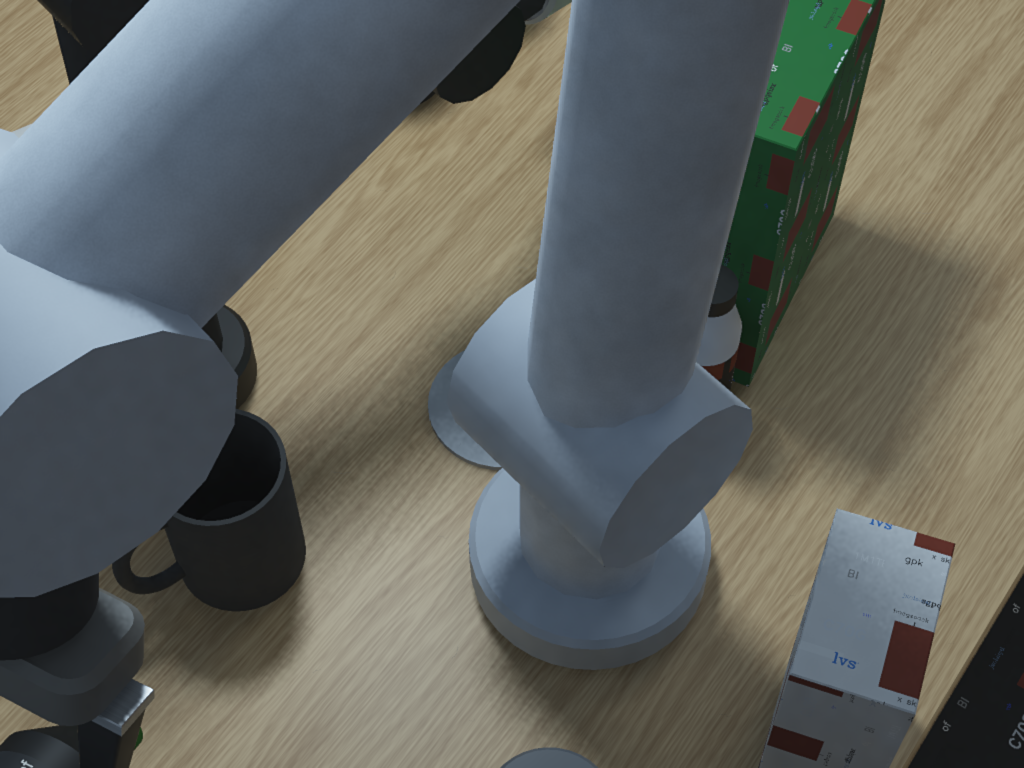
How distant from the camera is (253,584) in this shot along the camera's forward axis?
949 millimetres

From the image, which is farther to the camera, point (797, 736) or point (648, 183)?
point (797, 736)

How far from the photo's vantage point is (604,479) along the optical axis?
31.21 inches

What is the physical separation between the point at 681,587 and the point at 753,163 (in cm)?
24.4

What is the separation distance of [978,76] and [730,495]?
1.375ft

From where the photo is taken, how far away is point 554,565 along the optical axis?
3.013ft

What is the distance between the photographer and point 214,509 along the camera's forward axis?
3.304ft

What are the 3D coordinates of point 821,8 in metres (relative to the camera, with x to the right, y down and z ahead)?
(0.177, -0.215, 0.938)

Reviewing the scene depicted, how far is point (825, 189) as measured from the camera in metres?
1.049

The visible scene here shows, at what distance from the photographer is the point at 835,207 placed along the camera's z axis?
1.136 meters

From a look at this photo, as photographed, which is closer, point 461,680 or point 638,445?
point 638,445

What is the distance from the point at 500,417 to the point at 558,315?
3.67 inches

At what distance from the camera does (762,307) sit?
0.992 metres

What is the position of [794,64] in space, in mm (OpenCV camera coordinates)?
(157, -178, 913)

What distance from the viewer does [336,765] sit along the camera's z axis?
0.918 metres

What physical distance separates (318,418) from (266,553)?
14.1cm

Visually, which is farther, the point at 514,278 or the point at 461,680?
the point at 514,278
